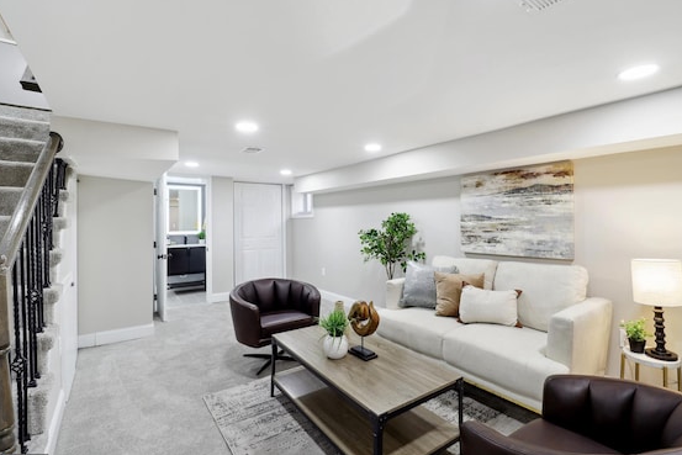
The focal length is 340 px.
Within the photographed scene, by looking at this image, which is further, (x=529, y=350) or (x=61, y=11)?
(x=529, y=350)

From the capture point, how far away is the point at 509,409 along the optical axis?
250 centimetres

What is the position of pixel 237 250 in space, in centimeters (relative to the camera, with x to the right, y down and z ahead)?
(-191, 43, 648)

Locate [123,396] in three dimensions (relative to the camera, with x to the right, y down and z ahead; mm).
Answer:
(-1729, 1349, 2861)

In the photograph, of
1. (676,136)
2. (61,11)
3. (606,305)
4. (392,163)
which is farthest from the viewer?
(392,163)

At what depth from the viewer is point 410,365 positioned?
2.24m

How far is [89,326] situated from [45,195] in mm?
2366

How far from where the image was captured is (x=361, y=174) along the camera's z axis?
15.3ft

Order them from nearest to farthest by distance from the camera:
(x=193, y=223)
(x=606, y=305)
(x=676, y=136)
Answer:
(x=676, y=136)
(x=606, y=305)
(x=193, y=223)

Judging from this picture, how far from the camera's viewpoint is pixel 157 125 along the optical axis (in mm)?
2937

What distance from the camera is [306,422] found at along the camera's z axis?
2.42 metres

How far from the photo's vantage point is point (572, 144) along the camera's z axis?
96.8 inches

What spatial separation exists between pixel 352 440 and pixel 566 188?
2619 millimetres

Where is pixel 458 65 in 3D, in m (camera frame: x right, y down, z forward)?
(0.64, -0.88, 1.79)

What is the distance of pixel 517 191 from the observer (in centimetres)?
322

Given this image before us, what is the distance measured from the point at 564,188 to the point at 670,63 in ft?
4.34

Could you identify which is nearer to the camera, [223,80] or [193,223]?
[223,80]

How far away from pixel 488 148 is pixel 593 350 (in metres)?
1.81

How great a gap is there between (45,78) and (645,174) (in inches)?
159

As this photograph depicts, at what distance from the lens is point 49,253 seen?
229 centimetres

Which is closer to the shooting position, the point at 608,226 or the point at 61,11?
the point at 61,11

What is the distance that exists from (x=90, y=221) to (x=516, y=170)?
4594 mm

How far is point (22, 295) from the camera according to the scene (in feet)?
5.15
